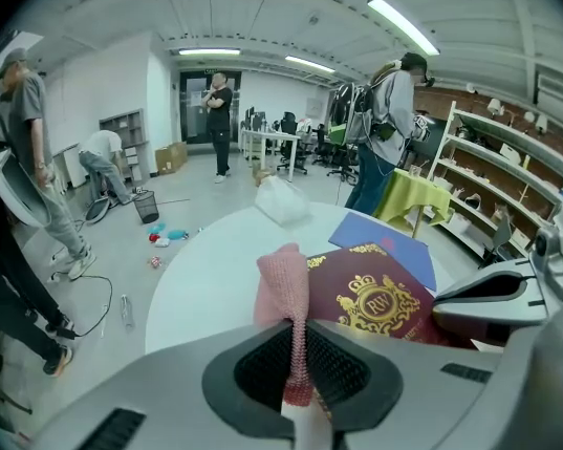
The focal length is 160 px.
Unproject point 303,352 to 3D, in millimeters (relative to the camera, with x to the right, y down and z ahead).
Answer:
(13, 85, 85)

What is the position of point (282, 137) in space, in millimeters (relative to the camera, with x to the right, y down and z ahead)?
(0, -1328, 2289)

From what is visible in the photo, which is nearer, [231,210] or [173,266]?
[173,266]

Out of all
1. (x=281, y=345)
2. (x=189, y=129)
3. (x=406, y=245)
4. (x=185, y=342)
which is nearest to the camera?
(x=281, y=345)

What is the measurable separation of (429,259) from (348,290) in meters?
0.26

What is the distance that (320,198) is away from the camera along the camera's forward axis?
2247mm

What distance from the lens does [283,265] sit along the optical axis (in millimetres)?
117

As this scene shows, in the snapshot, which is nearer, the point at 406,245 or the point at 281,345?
the point at 281,345

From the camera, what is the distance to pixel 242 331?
76 mm

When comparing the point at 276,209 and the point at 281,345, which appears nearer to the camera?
the point at 281,345

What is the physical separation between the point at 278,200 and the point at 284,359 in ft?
0.88

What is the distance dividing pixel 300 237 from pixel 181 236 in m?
1.31

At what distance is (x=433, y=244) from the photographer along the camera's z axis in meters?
1.50

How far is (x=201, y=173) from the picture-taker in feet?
9.10

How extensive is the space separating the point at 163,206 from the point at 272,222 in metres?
2.02

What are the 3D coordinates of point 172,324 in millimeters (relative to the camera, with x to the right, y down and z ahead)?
(-119, 102, 133)

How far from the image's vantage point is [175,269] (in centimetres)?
19.7

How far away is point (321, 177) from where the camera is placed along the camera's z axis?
3.17m

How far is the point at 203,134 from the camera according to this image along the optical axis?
4338 millimetres

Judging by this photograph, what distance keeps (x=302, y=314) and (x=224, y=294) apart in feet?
0.38

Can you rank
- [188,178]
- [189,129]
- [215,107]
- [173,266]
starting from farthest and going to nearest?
1. [189,129]
2. [188,178]
3. [215,107]
4. [173,266]

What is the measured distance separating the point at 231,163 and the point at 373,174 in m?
3.27

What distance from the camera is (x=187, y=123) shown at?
402.7 cm
